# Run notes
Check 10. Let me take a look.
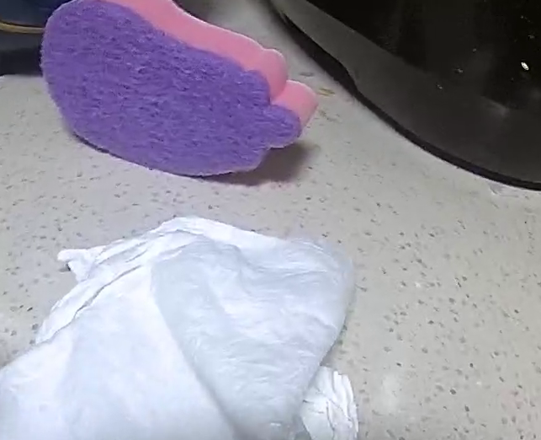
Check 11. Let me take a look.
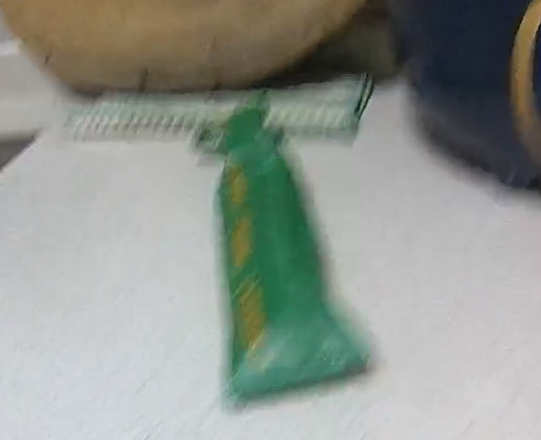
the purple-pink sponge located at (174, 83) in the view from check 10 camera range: 23.9 centimeters.
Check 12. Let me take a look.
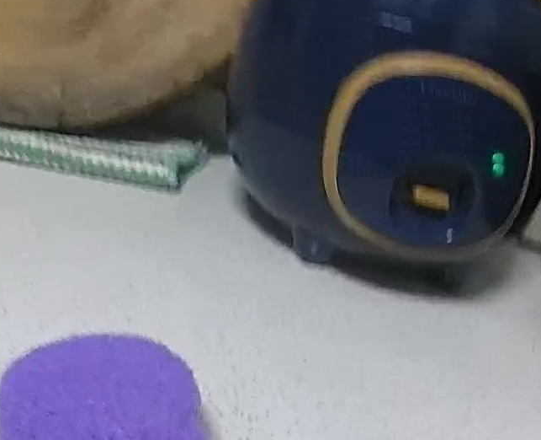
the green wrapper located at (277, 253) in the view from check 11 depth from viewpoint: 28.0 centimeters.
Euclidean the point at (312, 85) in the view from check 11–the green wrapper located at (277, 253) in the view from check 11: 26.5 centimeters.
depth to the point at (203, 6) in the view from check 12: 47.3 centimeters.
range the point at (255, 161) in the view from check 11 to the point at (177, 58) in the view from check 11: 19.2 centimeters.
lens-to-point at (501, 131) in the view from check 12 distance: 31.5 centimeters.
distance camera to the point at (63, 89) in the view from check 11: 61.6 centimeters.
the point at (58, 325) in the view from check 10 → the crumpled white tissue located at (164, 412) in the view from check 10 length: 4.8 centimeters.
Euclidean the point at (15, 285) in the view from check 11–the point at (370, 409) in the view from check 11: 20.4 centimeters.
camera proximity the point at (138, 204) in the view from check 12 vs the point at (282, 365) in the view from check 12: The point at (282, 365) in the view from check 12.
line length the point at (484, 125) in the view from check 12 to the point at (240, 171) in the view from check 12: 16.3 centimeters.
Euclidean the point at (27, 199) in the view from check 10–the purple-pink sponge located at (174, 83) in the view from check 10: 7.6 centimeters.
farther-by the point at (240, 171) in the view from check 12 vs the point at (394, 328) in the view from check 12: 7.0 centimeters.
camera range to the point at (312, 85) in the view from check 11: 51.2 centimeters.
